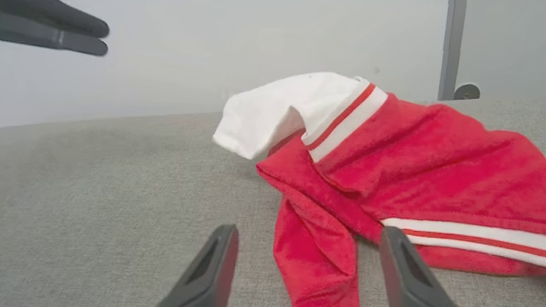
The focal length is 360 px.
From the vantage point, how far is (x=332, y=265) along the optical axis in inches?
7.79

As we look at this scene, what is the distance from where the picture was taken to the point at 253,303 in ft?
0.692

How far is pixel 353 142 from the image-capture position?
207mm

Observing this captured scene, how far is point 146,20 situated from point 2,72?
0.344m

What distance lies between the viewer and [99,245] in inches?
10.72

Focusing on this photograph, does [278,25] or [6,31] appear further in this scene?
[278,25]

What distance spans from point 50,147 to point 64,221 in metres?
0.166

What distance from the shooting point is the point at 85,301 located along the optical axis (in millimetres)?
235

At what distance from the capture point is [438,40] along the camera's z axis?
21.85 inches

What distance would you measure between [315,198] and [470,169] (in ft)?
0.297

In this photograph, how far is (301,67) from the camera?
63.1 centimetres

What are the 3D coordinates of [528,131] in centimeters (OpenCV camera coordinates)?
(22.9, -2.0, 30.9)

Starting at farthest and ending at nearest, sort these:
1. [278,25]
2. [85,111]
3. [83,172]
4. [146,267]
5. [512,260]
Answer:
[85,111] > [278,25] > [83,172] > [146,267] > [512,260]

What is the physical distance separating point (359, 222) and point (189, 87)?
0.554 m

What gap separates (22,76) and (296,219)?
76.2 cm

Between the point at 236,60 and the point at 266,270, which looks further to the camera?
the point at 236,60

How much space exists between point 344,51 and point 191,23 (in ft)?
0.851

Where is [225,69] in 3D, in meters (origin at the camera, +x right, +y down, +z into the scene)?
(-0.084, -0.148, 0.666)

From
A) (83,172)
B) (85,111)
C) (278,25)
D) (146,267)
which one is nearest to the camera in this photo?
(146,267)

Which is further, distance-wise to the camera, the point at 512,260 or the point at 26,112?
the point at 26,112

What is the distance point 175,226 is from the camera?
27.4 cm

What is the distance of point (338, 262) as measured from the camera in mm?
193

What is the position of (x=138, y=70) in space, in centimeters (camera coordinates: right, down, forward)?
(-24.7, -15.2, 70.4)
